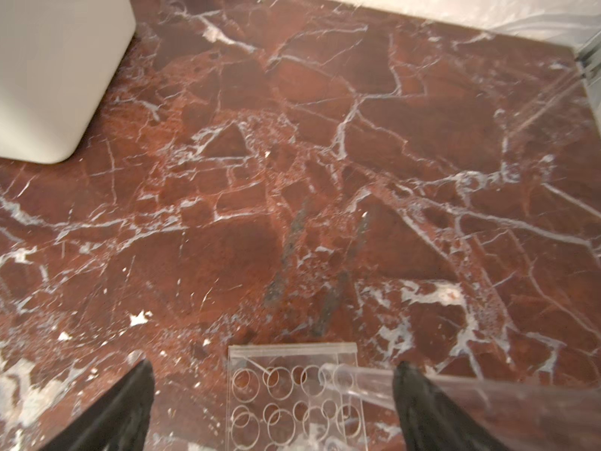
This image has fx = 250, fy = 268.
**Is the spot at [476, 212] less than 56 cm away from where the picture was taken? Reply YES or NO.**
YES

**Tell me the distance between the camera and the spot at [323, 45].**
30.2 cm

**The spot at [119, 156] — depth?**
21.1 cm

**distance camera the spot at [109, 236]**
18.6 cm

